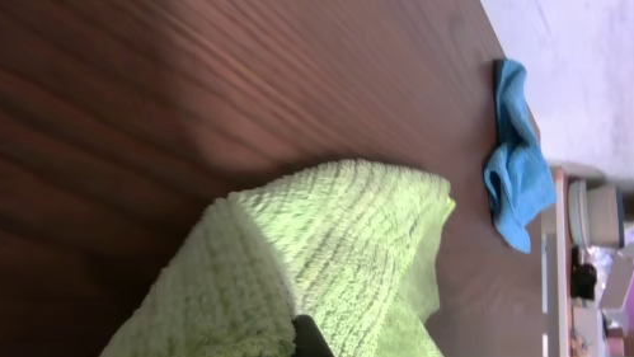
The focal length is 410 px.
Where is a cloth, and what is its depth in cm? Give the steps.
Position in the image: (519, 177)
Endpoints: (495, 69), (528, 222)
Size in the image = sqrt((528 - 495)^2 + (222 - 69)^2) = 157 px
True size ≈ 20.2 cm
Distance = focal length * true size / size in the image = 410 * 20.2 / 157 = 52.8 cm
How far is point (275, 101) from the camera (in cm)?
18.2
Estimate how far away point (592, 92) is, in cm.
69.9
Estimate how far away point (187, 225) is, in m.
0.14
